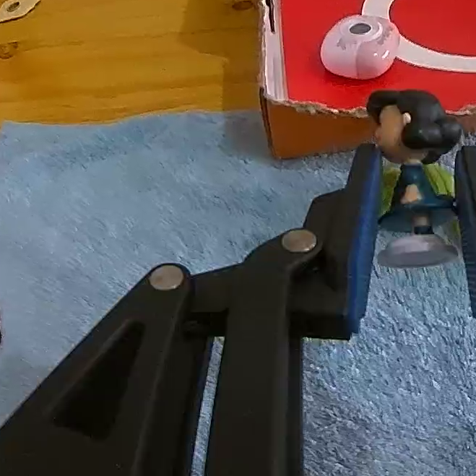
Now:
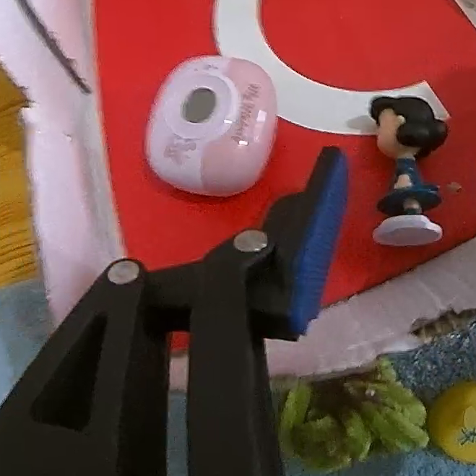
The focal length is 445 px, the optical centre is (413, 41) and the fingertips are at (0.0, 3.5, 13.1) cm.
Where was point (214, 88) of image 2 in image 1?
[369, 23]
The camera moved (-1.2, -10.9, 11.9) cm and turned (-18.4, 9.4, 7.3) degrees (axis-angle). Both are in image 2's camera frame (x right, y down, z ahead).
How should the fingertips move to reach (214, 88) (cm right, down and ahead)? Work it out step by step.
Match in image 1: (369, 23)
Lens distortion: significant, but it mostly cancels in the depth
With the camera's turn undone = (369, 23) rotated by (18.4, -9.4, -7.3) degrees = (275, -119)
Shift in y = -119 − 88 = -207 px
Pixels from centre = -119 − 41 = -160 px
Depth = (focal length × move down − pixels from centre × move ahead) / shift = (445 × (-10.9) − (-160) × 11.9) / (-207) = (-4850.5 − (-1904)) / (-207) = -2946.5 / (-207) = 14.2 cm
Right of the camera ≈ -6.9 cm
Down from the camera ≈ 1.6 cm
Offset = (right, down, depth) − fingertips = (-6.9, 1.6, 14.2) − (0.0, 3.5, 13.1) = (-6.9, -1.9, 1.1) cm
Would the fingertips close on that exact spot? no
